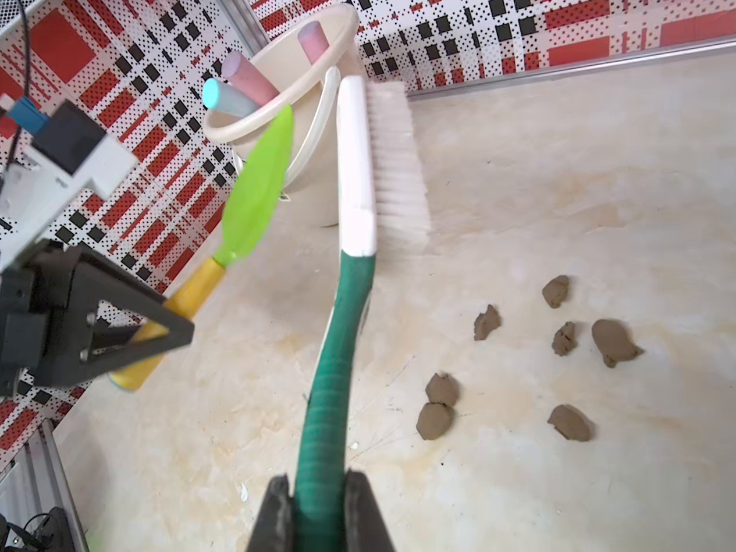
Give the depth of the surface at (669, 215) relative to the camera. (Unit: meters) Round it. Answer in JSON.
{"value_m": 0.34}

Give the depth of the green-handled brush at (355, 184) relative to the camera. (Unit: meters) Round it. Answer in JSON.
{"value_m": 0.13}

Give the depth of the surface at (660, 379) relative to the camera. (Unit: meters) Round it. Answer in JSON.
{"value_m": 0.28}

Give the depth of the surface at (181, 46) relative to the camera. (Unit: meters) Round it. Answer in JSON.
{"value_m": 0.66}

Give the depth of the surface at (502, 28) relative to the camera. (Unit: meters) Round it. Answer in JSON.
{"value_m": 0.56}

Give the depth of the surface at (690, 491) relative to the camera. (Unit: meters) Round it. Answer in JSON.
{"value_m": 0.24}

